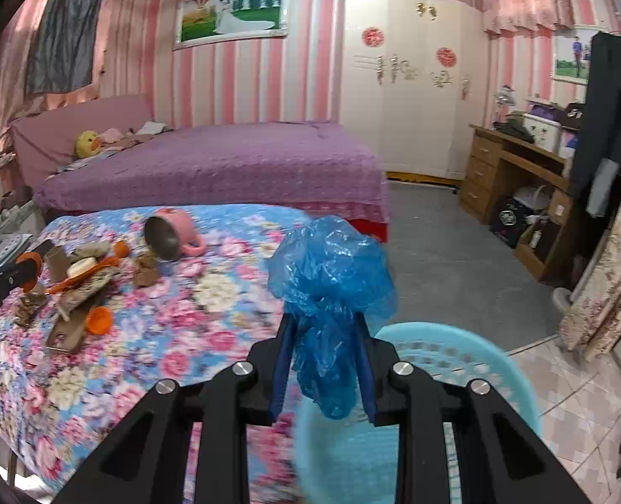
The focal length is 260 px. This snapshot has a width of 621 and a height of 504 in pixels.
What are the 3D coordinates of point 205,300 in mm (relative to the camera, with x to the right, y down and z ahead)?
(-130, 59, 298)

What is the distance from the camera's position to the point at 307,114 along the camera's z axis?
2.618 m

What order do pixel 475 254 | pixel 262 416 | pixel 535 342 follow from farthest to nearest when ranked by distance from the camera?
pixel 475 254 > pixel 535 342 > pixel 262 416

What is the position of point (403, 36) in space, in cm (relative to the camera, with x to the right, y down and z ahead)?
(82.9, -198.6, 165.5)

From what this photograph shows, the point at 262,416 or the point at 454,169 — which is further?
the point at 454,169

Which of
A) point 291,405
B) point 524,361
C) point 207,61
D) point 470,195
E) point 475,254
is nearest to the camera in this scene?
point 291,405

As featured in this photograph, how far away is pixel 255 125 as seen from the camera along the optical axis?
2.062 m

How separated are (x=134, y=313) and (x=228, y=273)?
0.471 feet

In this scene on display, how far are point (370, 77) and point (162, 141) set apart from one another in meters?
1.830

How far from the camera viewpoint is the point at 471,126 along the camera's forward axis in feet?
5.430

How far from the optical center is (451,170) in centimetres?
236.4

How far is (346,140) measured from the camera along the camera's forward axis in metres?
1.340

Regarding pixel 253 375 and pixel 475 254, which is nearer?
pixel 253 375

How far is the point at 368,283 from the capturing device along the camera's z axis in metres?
0.108

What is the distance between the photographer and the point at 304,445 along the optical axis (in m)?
0.159

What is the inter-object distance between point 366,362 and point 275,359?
31 mm

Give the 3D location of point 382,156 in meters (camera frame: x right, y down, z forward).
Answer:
(0.681, -0.919, 2.309)

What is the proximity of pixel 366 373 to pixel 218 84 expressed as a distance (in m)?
3.160

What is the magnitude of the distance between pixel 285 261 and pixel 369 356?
0.204ft

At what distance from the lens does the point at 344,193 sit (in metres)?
1.042

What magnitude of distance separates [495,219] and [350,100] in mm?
1583

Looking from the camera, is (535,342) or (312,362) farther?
(535,342)

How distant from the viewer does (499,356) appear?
0.718 ft
